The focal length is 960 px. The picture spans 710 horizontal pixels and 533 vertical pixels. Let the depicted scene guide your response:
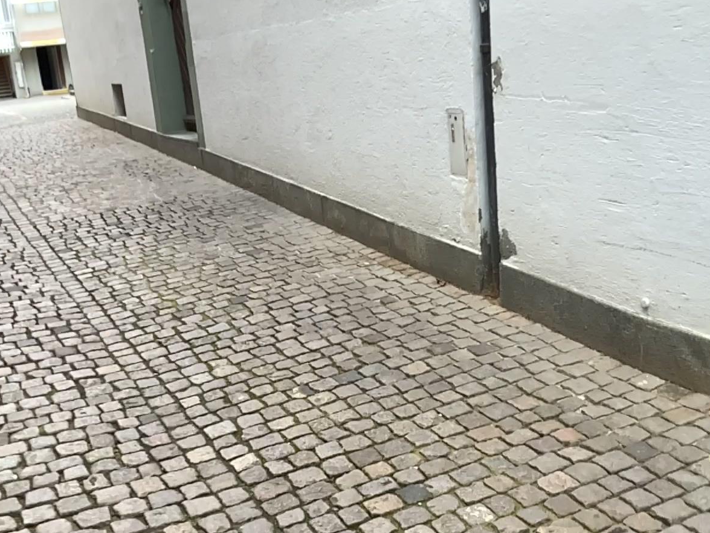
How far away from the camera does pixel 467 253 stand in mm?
4352

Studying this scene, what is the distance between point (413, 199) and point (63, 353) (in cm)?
182

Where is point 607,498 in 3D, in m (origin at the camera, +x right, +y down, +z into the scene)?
(0.68, 0.62, 2.58)

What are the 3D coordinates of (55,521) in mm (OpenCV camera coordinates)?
(-866, 735, 2715)

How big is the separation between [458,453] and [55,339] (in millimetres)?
2139

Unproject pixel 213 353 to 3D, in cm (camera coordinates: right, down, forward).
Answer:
(-59, 36, 396)

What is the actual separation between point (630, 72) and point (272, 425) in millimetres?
1655

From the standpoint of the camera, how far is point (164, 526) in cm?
267

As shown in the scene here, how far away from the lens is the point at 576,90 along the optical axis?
11.3 feet

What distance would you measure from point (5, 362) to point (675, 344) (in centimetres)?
267

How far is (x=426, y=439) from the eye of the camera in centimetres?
303

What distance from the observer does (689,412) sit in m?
3.00

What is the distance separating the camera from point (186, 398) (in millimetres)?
3537

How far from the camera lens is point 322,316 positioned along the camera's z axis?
13.9 ft

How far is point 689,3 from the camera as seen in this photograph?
9.56 ft

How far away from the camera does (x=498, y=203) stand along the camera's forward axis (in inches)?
159
